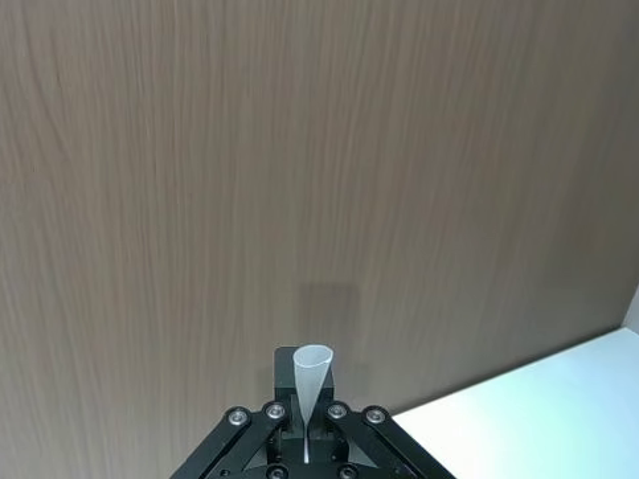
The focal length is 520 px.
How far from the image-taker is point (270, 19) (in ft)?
0.947

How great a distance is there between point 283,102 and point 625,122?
0.370 meters

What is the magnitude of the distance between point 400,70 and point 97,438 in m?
0.332

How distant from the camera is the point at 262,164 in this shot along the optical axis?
32.9 centimetres

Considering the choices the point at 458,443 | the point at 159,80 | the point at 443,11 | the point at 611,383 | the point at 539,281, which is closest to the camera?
the point at 159,80

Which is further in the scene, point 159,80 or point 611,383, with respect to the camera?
point 611,383

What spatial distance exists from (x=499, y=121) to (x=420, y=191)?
86 mm

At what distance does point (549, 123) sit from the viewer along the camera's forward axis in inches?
17.99

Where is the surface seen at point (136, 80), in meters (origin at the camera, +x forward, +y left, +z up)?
(0.266, 0.095, 0.083)

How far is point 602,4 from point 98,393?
0.477m

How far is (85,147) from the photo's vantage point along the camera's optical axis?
0.267m

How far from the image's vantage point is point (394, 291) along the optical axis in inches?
17.89

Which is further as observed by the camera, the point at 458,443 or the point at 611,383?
the point at 611,383

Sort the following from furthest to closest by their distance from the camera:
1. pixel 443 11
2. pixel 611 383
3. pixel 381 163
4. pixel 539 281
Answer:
pixel 611 383 > pixel 539 281 > pixel 381 163 > pixel 443 11

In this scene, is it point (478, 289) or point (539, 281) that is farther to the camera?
point (539, 281)

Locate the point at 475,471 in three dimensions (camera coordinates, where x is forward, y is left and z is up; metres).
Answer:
(0.488, -0.144, -0.215)

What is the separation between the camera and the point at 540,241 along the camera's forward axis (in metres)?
0.535

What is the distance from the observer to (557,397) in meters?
0.595

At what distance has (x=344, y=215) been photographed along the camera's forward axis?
384mm

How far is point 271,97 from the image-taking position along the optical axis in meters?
0.311

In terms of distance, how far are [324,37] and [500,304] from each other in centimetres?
35.9

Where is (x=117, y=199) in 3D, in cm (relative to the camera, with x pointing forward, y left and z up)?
(28.9, 11.5, 2.3)

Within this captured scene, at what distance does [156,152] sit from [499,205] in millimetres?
311
